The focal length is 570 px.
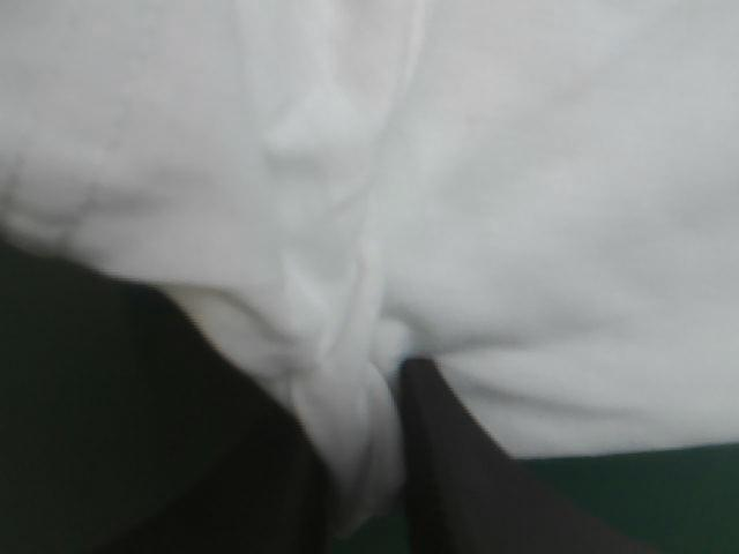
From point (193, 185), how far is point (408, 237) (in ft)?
0.13

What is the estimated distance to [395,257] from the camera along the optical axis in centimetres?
10.5

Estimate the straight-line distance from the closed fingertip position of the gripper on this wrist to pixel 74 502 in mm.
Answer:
66

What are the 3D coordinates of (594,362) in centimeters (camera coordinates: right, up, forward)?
(4.6, -2.3, 11.5)

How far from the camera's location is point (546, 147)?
0.11 metres

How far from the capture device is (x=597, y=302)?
11.3 centimetres

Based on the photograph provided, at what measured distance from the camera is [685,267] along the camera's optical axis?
11.4 cm

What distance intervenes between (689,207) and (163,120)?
0.317 feet

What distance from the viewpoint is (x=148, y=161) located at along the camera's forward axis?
8.8 centimetres

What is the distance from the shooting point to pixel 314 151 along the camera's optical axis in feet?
0.31

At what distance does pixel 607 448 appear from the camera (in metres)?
0.12

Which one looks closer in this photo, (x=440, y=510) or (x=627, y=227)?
(x=440, y=510)

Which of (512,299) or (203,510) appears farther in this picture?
(512,299)

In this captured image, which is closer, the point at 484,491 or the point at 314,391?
the point at 484,491

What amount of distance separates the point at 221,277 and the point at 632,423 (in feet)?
0.28

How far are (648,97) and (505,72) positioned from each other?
28 mm

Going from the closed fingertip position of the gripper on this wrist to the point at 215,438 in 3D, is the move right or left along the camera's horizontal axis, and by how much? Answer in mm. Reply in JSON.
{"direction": "left", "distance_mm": 31}

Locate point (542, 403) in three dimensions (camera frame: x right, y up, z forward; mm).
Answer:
(35, -31, 114)

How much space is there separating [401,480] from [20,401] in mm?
74

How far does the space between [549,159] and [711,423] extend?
6.4 cm

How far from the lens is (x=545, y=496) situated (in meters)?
0.07

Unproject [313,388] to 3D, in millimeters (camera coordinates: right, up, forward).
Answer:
(-9, -24, 97)

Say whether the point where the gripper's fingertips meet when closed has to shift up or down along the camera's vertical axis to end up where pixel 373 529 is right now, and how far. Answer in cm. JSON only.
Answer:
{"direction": "down", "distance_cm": 2.7}

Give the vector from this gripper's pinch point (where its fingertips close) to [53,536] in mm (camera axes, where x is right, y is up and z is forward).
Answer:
(-69, -31, 4)

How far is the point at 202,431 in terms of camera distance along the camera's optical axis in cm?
11.2
